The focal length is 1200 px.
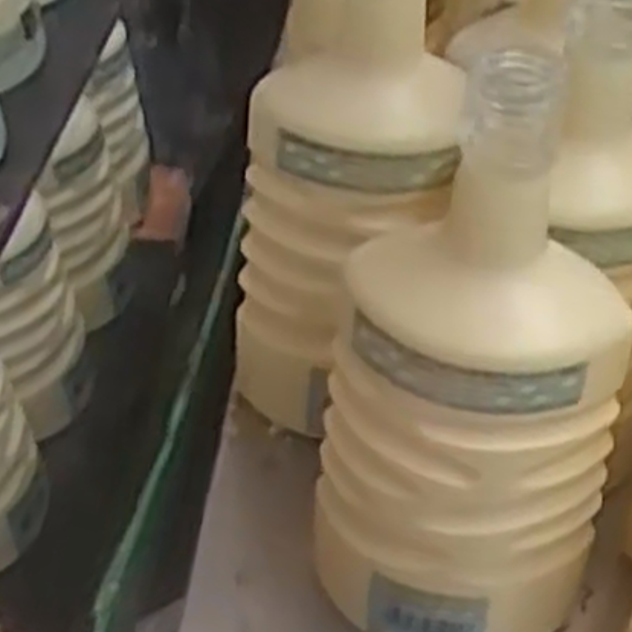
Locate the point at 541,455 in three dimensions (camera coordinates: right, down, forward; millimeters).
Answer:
(77, 48, 403)

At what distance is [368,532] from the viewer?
45.0 centimetres

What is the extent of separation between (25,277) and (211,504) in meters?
0.303

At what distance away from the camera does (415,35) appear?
0.451 meters

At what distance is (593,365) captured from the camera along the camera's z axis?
379 millimetres

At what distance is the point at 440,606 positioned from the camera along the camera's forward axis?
45.4 centimetres

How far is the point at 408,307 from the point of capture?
1.236 ft

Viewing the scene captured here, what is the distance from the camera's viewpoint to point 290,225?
48.3 cm

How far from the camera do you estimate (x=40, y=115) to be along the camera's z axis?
727 millimetres

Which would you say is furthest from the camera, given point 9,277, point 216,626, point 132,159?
point 132,159

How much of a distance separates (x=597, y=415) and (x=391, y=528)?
0.089m

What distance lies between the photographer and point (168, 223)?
1082 millimetres

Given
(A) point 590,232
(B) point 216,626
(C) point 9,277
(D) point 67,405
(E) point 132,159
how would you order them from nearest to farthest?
(A) point 590,232, (B) point 216,626, (C) point 9,277, (D) point 67,405, (E) point 132,159

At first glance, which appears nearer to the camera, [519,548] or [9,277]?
[519,548]

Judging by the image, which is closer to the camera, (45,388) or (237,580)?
(237,580)

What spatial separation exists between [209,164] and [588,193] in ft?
4.201

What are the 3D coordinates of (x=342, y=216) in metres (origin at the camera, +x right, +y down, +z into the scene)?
(0.011, -0.039, 0.472)

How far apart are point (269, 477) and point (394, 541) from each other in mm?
121

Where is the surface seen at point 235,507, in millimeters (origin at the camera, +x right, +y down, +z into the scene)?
(-35, 85, 543)

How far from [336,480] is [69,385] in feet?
1.437

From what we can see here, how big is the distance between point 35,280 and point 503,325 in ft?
1.616

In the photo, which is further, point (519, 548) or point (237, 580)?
point (237, 580)

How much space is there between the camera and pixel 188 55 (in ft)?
5.370
